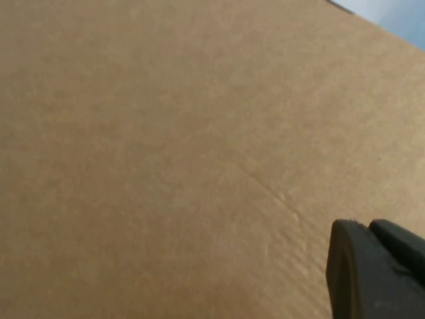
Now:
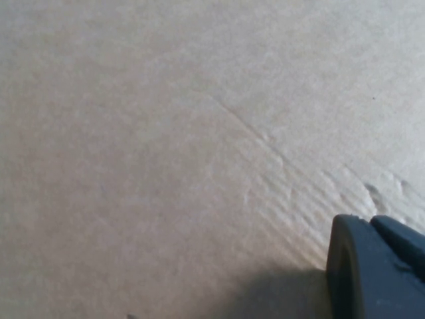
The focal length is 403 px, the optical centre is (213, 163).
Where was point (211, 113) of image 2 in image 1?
[235, 180]
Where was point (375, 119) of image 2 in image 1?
[381, 177]
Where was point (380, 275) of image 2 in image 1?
on the gripper
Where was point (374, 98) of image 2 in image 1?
[380, 158]
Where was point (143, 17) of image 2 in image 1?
[178, 103]
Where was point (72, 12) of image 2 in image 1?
[122, 104]
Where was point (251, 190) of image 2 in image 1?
[270, 244]
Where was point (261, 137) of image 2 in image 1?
[279, 197]
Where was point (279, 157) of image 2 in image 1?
[294, 215]
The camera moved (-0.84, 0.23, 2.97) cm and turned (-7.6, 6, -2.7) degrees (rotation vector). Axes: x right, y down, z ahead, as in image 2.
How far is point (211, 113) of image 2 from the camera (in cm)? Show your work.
In image 1: (235, 180)
Lens distortion: small
With the camera's turn undone = (235, 180) rotated by (7.6, -6, 2.7) degrees = (193, 126)
Disparity in x = 193 − 211 = -18 px
Pixels from centre = 193 − 213 = -20 px
Depth = (focal length × move right − pixels from centre × move ahead) / disparity = (403 × (-0.84) − (-20) × 2.97) / (-18) = (-338.52 − (-59.4)) / (-18) = -279.12 / (-18) = 15.5 cm
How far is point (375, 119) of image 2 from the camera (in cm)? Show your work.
In image 1: (381, 177)
Lens distortion: small
With the camera's turn undone = (381, 177) rotated by (7.6, -6, 2.7) degrees = (334, 131)
Disparity in x = 334 − 375 = -41 px
Pixels from centre = 334 − 213 = 121 px
Depth = (focal length × move right − pixels from centre × move ahead) / disparity = (403 × (-0.84) − 121 × 2.97) / (-41) = (-338.52 − 359.37) / (-41) = -697.89 / (-41) = 17.0 cm
